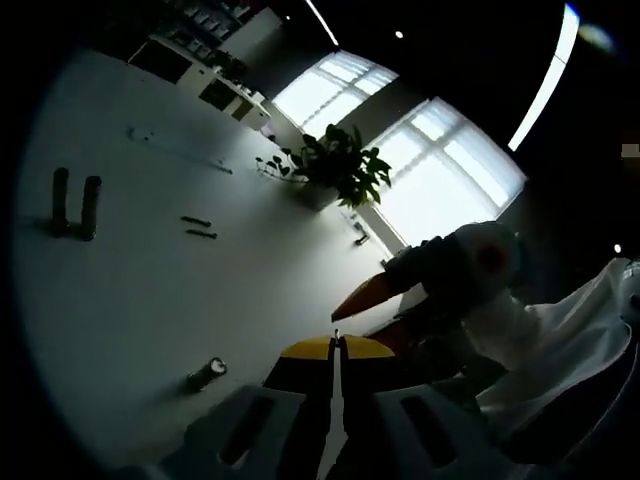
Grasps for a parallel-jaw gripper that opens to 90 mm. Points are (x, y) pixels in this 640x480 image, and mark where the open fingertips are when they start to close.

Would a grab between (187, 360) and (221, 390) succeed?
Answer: Yes

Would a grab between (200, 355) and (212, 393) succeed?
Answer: Yes

